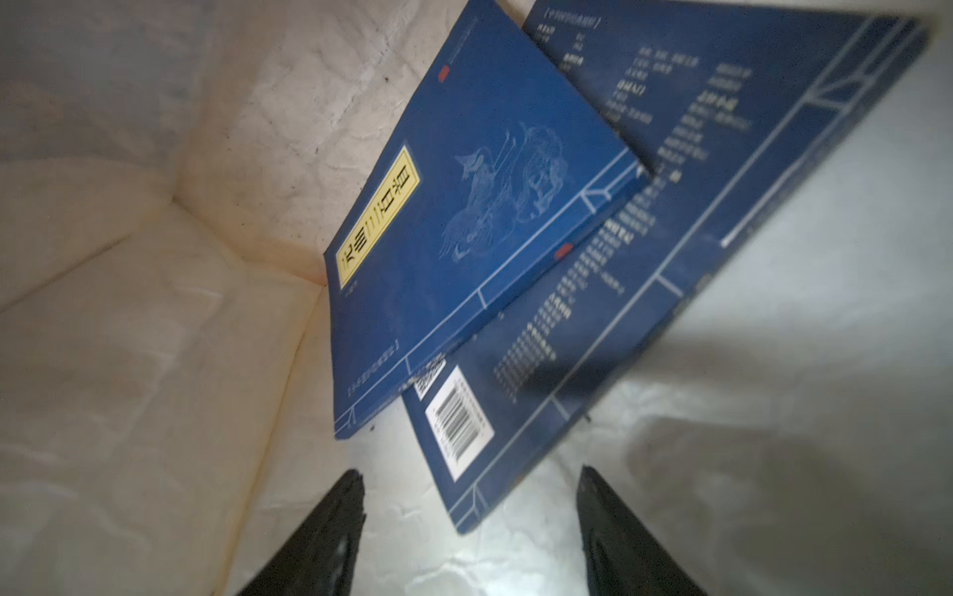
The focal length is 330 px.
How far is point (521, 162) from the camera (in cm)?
13.5
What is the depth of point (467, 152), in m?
0.162
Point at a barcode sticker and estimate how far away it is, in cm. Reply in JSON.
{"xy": [458, 420], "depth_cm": 14.8}
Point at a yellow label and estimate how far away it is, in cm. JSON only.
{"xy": [398, 185], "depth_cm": 20.2}
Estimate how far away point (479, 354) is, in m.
0.147
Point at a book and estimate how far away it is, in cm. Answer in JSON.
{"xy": [732, 92], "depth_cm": 9.6}
